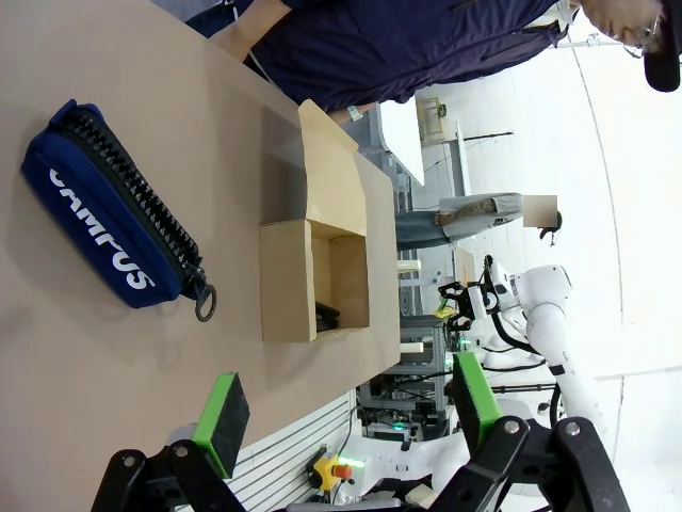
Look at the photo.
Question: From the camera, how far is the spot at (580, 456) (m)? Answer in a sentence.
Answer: The photo places the spot at (580, 456) at a depth of 0.08 m.

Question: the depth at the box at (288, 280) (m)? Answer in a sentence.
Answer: In camera coordinates, the box at (288, 280) has a depth of 0.56 m.

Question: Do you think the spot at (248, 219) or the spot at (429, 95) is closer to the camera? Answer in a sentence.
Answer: Looking at the spot at (248, 219) and the spot at (429, 95), what sits nearer the lens is the spot at (248, 219).

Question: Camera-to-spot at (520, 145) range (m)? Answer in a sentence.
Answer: From where the picture was taken, the spot at (520, 145) is about 3.85 m away.

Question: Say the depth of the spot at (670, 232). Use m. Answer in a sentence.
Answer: The estimated depth of the spot at (670, 232) from the camera is 3.08 m.

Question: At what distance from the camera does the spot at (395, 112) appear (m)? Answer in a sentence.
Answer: In this image, the depth of the spot at (395, 112) is roughly 1.40 m.

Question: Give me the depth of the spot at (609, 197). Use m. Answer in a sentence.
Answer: The distance from the camera to the spot at (609, 197) is 3.43 m.

